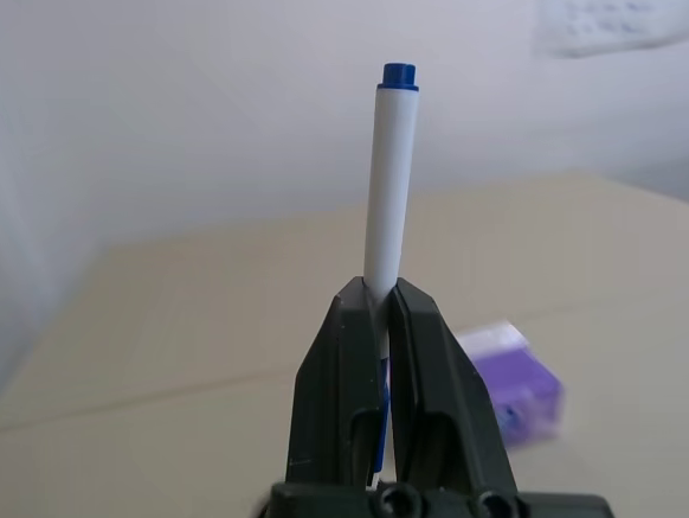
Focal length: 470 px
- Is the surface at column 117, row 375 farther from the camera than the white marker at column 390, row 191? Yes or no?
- Yes
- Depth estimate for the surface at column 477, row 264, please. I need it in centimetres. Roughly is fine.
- 73 centimetres
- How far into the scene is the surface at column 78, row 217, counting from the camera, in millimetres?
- 1078 millimetres
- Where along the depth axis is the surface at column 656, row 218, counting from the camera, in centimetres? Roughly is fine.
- 83 centimetres
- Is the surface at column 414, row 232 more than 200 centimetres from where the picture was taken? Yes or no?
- No
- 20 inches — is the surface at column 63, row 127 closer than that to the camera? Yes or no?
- No
